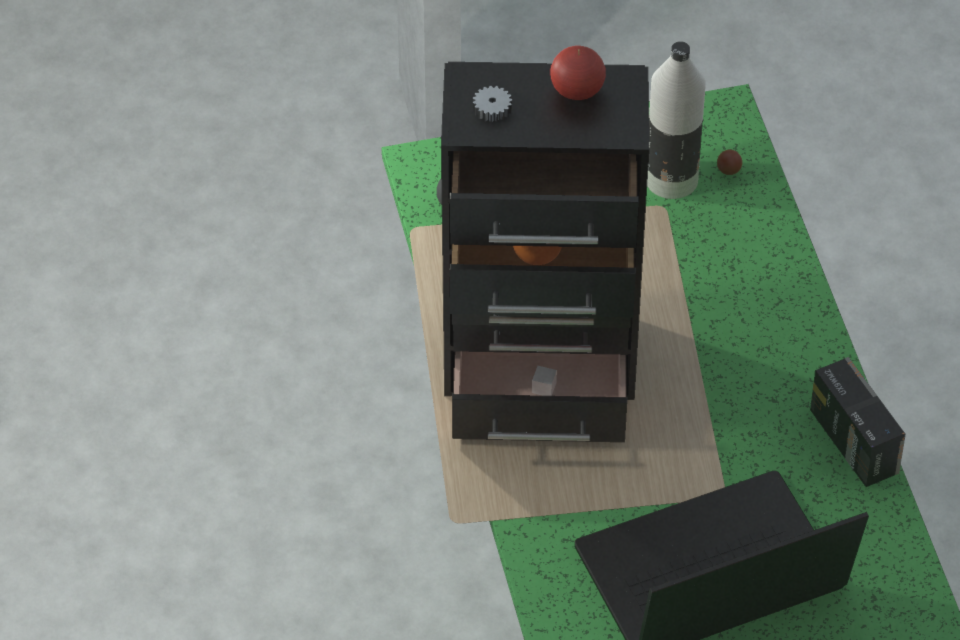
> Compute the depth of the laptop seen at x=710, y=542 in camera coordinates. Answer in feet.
around 16.2 feet
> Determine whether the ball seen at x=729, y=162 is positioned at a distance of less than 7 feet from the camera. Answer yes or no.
no
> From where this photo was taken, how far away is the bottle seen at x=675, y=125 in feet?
around 17.3 feet
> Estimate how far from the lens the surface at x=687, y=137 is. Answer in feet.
around 17.4 feet
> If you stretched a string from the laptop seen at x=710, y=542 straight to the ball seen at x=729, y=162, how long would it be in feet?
around 2.5 feet
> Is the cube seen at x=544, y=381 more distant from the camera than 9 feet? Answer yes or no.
yes
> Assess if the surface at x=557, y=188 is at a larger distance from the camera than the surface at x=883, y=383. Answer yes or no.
no
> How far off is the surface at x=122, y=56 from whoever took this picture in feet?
around 22.7 feet
